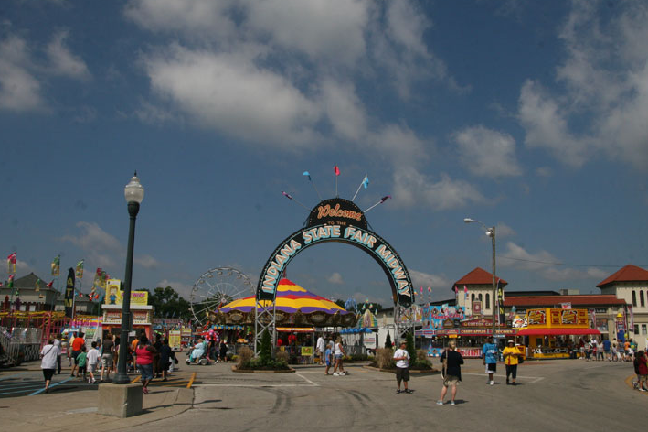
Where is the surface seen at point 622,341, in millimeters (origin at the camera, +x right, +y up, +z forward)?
(26183, -11024, 46218)

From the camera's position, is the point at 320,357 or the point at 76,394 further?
the point at 320,357

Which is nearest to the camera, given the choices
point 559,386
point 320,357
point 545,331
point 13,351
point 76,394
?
point 76,394

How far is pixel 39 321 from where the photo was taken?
54.4 meters

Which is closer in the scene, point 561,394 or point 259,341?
point 561,394

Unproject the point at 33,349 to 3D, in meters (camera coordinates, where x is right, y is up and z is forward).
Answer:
(-17.56, -8.05, 32.42)

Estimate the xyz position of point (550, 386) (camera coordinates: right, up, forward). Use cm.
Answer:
(842, -634, 1965)

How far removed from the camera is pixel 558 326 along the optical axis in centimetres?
4636

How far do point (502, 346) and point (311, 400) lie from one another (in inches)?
1475

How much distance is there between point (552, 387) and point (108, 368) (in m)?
15.9

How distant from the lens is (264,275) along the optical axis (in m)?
27.3

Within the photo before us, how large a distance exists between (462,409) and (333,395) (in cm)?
427

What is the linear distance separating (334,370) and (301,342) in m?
25.8

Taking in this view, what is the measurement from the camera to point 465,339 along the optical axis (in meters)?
51.0

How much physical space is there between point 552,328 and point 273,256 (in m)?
30.3

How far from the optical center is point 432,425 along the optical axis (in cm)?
1037

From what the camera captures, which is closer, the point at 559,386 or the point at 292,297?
the point at 559,386

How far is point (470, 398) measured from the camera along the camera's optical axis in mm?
15325

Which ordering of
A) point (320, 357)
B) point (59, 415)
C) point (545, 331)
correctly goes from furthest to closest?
point (545, 331) → point (320, 357) → point (59, 415)

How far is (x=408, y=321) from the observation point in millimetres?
27972

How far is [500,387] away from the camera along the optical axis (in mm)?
18850

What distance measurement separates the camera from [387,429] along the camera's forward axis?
9853mm

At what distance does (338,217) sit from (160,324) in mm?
43495
